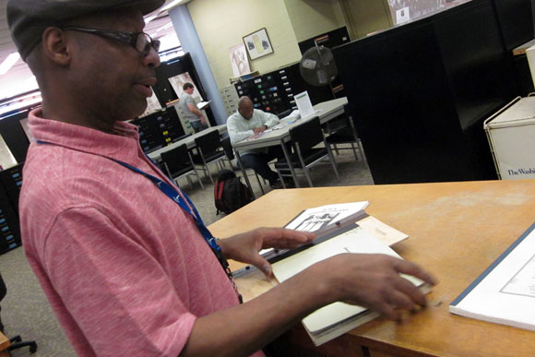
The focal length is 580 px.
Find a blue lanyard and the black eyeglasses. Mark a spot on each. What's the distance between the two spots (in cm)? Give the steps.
Blue lanyard: pixel (187, 208), depth ≈ 104.9 cm
Black eyeglasses: pixel (124, 38), depth ≈ 97.1 cm
Gap across the image ≈ 30.7 cm
Depth gap = 104.9 − 97.1 = 7.8 cm
Distance = √(gap across the image² + depth gap²) = √(30.7² + 7.8²) = 31.7 cm
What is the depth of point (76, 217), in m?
0.845
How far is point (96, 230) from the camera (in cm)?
85.2
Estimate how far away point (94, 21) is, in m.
0.937
